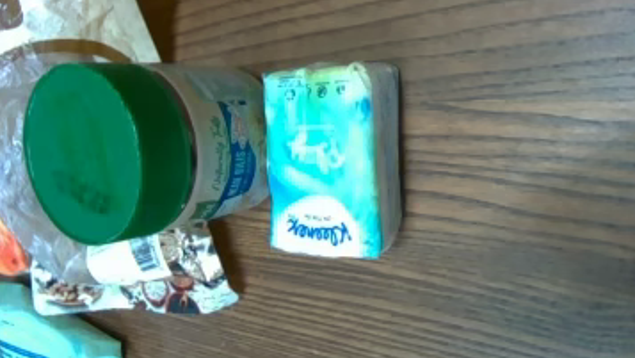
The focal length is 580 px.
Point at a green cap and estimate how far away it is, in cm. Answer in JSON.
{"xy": [109, 148], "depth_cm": 19.6}
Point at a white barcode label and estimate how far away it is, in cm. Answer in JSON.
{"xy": [125, 262], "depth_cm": 28.8}
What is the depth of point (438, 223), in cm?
23.5
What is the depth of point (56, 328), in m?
0.336
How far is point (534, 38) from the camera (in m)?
0.206
